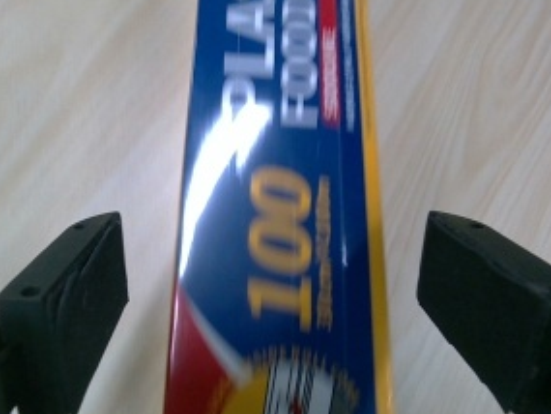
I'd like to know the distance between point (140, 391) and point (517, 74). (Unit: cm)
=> 21.0 cm
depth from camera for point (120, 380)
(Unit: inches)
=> 5.2 in
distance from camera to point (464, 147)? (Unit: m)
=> 0.188 m
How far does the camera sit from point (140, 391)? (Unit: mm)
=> 134 mm
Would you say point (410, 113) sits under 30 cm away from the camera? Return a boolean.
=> true
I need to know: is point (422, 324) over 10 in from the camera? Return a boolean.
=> false
